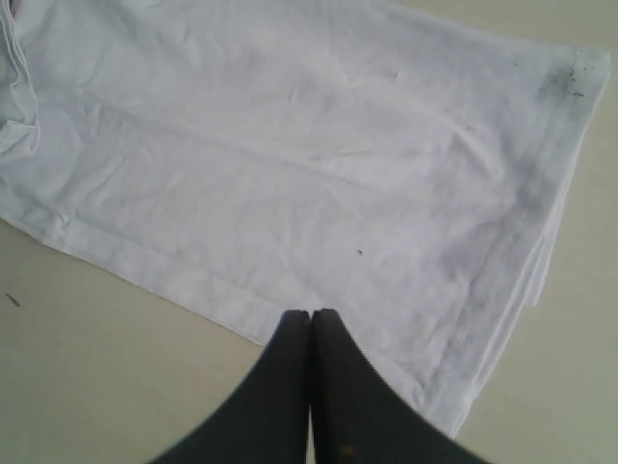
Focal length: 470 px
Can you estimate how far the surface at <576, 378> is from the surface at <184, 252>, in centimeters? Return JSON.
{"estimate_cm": 25.5}
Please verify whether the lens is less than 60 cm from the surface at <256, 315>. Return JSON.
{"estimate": true}
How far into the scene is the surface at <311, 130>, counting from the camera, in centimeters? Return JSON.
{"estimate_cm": 32.7}
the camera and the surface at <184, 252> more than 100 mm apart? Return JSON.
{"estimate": true}
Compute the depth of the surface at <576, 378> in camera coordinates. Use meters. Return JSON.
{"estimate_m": 0.282}
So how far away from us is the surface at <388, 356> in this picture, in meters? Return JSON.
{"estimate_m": 0.299}
